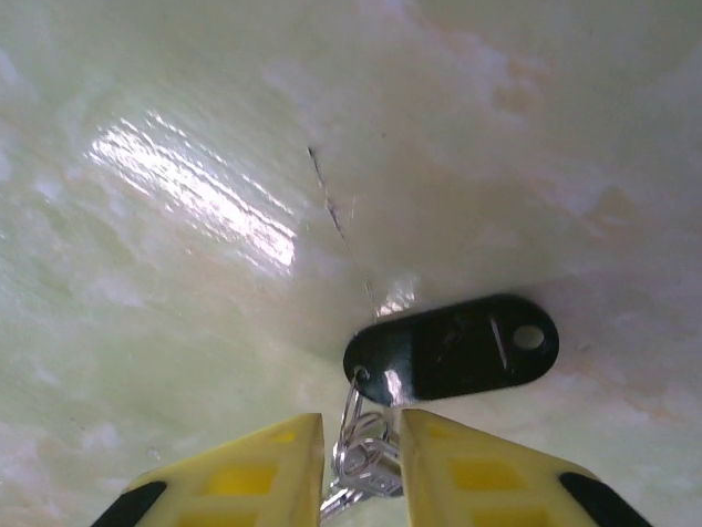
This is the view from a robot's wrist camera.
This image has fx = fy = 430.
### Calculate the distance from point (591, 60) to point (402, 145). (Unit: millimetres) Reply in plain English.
Going straight from point (591, 60) to point (402, 145) covers 35 mm.

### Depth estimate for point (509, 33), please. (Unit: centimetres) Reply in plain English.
The distance from the camera to point (509, 33) is 7.1 cm.

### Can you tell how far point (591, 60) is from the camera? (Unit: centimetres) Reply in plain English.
From where the picture was taken, point (591, 60) is about 7.1 cm away.

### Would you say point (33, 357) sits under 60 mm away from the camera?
Nope

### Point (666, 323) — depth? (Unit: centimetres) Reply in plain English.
Point (666, 323) appears at a camera distance of 9.0 cm.

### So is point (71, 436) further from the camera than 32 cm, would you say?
Nope

